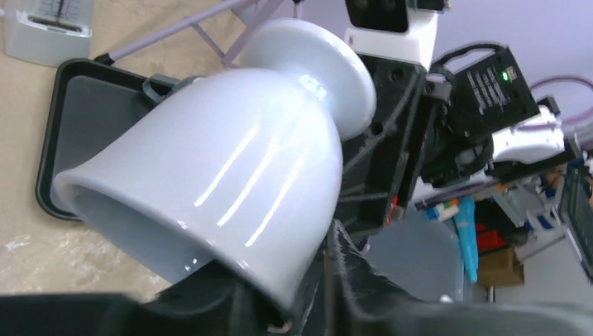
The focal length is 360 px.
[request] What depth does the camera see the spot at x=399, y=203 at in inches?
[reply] 8.6 inches
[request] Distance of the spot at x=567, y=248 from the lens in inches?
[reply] 94.1 inches
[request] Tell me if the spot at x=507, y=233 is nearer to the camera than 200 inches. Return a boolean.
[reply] True
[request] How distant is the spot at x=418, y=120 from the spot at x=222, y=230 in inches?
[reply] 6.1 inches
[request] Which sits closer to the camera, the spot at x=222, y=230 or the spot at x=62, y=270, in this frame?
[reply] The spot at x=222, y=230
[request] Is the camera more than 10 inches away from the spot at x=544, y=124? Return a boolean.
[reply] True
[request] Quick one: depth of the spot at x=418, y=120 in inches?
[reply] 8.1 inches
